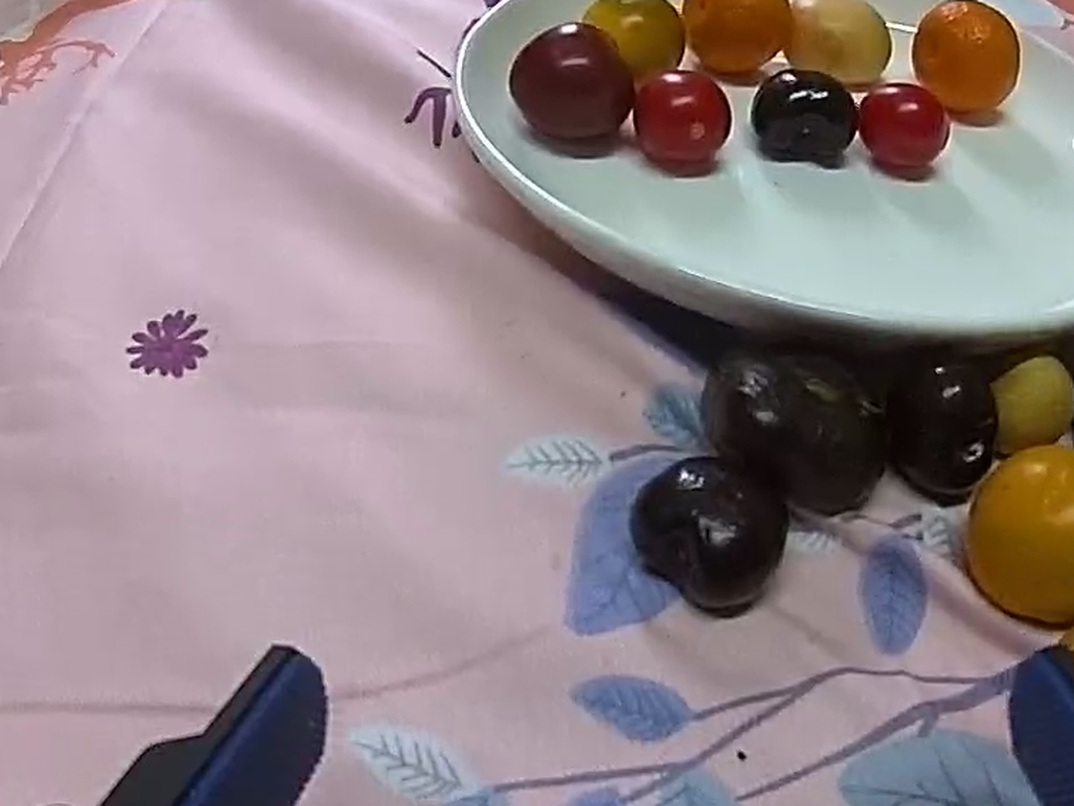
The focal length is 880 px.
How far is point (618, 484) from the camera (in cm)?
19.9
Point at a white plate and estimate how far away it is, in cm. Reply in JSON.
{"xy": [952, 271], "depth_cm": 25.6}
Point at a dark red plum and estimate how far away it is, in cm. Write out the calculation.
Position in the image: (569, 86)
Edge pixels: (524, 123), (622, 60)
Size in the image = sqrt((622 - 524)^2 + (123 - 60)^2) = 117 px
Real size: about 3.7 cm
Depth = focal length * real size / size in the image = 880 * 3.7 / 117 = 27.8 cm
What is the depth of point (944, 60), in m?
0.310
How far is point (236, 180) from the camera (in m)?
0.270
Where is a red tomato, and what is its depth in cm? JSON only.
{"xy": [902, 129], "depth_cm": 27.6}
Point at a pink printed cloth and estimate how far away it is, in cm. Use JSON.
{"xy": [124, 414], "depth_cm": 19.8}
